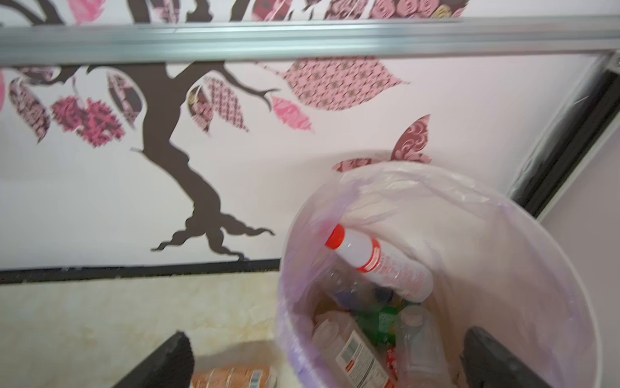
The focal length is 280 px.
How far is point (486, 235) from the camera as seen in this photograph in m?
0.321

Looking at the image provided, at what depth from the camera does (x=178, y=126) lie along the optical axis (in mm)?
425

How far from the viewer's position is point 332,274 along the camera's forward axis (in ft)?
1.250

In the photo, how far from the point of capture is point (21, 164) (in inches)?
18.17

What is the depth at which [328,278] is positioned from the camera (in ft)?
1.257

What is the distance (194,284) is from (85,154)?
0.919 ft

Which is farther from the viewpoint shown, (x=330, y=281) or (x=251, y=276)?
(x=251, y=276)

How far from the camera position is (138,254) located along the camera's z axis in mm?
611

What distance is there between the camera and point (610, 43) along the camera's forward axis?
0.989ft

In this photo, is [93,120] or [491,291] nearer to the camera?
[491,291]

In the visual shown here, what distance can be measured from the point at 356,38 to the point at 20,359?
70.0 centimetres

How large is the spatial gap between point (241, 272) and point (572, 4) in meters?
0.648

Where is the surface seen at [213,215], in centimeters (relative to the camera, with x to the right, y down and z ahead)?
(-18.5, 3.9, 55.9)

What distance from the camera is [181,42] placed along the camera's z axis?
0.308 meters

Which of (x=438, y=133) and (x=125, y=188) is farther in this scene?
(x=125, y=188)

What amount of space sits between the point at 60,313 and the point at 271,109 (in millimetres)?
529

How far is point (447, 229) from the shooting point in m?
0.360

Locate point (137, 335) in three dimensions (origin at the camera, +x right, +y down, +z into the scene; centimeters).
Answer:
(-29.8, 22.9, 51.6)

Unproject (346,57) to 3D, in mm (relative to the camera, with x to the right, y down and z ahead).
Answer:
(49, -166, 357)

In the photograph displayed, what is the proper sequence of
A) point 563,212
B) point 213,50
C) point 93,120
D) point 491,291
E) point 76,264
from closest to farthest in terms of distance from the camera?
point 213,50 → point 491,291 → point 93,120 → point 563,212 → point 76,264

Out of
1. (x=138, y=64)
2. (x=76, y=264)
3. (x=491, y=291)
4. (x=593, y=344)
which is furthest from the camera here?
(x=76, y=264)

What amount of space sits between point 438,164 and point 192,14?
1.395ft

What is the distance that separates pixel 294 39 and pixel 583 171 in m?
0.483
